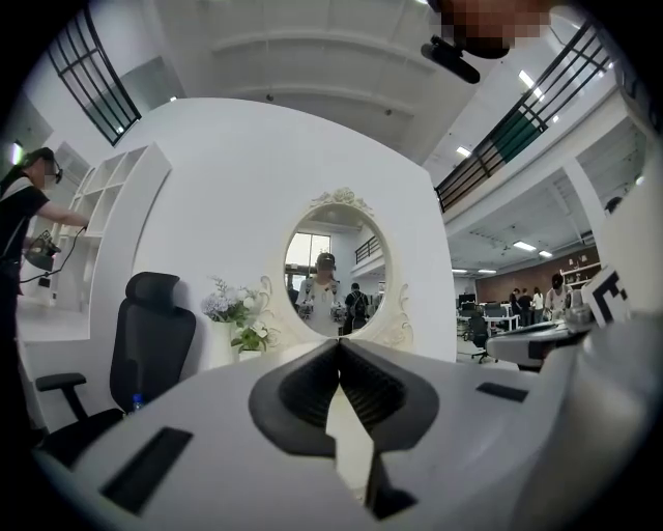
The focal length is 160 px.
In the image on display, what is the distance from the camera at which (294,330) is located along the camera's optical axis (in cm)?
52.9

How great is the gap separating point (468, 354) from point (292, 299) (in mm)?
4729

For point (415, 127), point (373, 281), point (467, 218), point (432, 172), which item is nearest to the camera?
point (373, 281)

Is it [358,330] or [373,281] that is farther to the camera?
[373,281]

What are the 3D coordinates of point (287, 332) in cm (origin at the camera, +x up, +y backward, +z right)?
(-24.8, -52.9, -17.1)

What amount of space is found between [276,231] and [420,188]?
0.93 meters

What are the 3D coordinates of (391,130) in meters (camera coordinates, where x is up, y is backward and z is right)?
(3.482, -3.183, 1.461)

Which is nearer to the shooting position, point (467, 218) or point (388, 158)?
point (388, 158)

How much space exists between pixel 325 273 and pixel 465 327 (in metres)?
4.85

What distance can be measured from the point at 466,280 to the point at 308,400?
653.9 cm

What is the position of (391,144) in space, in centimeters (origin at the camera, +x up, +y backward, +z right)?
(334.1, -359.5, 157.3)

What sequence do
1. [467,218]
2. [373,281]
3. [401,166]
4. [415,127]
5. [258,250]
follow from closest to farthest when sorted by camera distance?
[258,250] < [373,281] < [401,166] < [467,218] < [415,127]

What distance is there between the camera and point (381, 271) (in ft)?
2.30

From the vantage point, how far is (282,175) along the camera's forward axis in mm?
702

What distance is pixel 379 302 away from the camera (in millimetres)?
656

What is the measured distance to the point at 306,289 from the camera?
612 millimetres

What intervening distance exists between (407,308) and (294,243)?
0.57 m

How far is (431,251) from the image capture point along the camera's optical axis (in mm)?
775

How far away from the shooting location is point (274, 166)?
2.353 ft

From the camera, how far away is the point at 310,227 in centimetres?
68.1

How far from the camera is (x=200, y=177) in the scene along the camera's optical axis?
65.5 cm

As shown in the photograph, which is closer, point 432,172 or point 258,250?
point 258,250

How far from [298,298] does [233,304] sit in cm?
24.0
